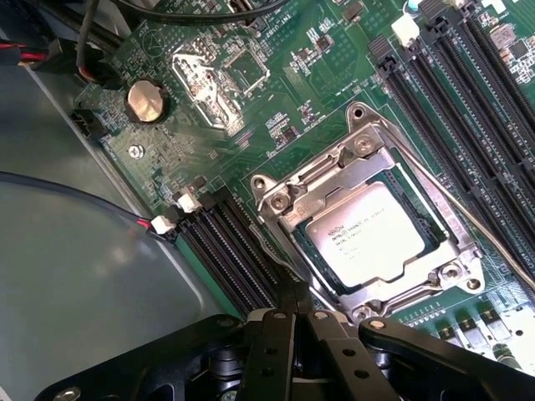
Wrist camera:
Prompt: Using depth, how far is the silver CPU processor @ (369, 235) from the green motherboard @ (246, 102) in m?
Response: 0.085 metres

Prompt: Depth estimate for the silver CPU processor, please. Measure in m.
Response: 0.151 metres

